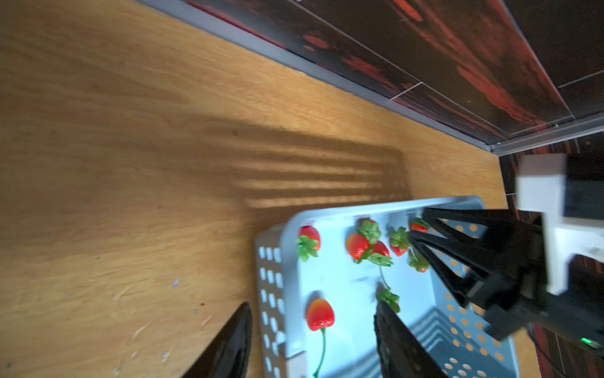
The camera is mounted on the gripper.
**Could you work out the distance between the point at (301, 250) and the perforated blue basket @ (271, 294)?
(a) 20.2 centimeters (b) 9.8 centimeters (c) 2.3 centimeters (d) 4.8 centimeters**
d

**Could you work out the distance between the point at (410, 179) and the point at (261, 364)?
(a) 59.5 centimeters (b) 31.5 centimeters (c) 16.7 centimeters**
b

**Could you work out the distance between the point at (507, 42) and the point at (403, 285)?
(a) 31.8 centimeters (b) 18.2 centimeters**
a

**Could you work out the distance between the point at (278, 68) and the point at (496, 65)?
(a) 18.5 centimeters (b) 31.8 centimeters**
b

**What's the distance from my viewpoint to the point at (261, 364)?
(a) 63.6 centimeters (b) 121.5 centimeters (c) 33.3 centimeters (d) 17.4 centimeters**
d

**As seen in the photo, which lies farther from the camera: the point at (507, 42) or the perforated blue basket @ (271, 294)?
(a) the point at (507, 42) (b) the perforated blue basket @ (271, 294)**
a

